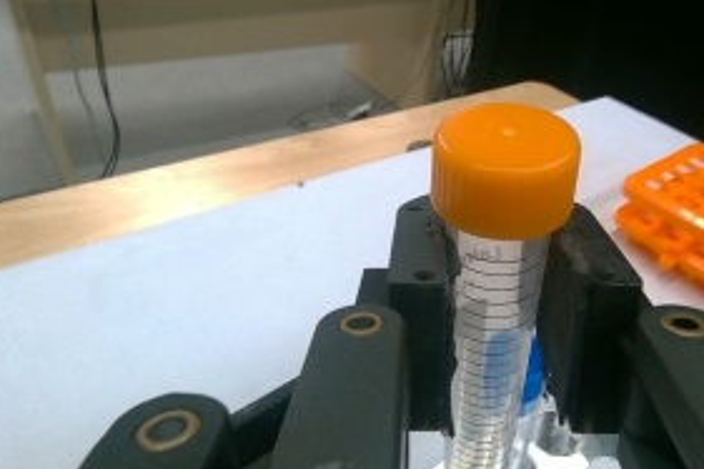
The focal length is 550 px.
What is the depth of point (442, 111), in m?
0.59
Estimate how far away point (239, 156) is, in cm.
46.9
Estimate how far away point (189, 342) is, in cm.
28.0
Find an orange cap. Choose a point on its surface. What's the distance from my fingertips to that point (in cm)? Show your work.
Where the fingertips would meet: at (481, 243), depth ≈ 11.2 cm
Orange cap: at (504, 171), depth ≈ 7.8 cm
Forward = object depth - fingertip depth = 7.8 - 11.2 = -3.4 cm
Right of the fingertips ≈ 0.0 cm
Down from the fingertips ≈ -1.1 cm
Distance = sqrt(forward^2 + right^2 + down^2) = sqrt((-3.4)^2 + 0.0^2 + (-1.1)^2) = 3.6 cm
